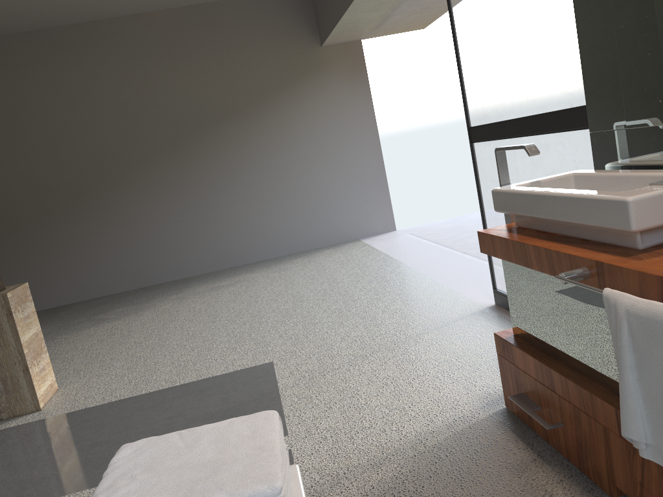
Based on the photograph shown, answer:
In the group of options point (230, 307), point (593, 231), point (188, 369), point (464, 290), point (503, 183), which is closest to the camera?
point (593, 231)

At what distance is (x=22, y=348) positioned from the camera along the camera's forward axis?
10.5 feet

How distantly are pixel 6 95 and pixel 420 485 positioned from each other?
246 inches

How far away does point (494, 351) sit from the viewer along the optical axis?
9.21ft

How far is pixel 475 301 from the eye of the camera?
364 cm

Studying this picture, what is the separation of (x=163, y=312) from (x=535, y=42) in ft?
12.8

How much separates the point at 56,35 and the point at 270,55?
91.0 inches

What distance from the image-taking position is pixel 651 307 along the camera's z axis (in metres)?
1.15

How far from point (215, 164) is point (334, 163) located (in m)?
1.40

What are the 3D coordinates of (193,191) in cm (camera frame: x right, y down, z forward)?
(-160, -60, 666)

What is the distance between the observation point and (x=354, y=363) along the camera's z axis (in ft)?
9.89

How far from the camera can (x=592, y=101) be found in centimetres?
205

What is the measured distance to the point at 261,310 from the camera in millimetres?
4501

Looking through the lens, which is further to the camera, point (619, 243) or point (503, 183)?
point (503, 183)

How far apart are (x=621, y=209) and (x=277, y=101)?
5.70 metres

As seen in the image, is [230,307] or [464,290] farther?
[230,307]

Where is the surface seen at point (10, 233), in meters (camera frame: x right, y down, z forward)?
(-3.58, -0.10, 6.39)

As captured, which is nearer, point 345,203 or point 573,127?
point 573,127

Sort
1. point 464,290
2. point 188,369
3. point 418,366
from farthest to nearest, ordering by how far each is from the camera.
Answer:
point 464,290
point 188,369
point 418,366

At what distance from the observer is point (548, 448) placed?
1.91 m

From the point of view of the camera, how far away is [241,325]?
166 inches

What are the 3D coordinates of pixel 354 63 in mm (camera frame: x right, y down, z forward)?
(272, -2127, 6795)

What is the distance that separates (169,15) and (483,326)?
5126 mm
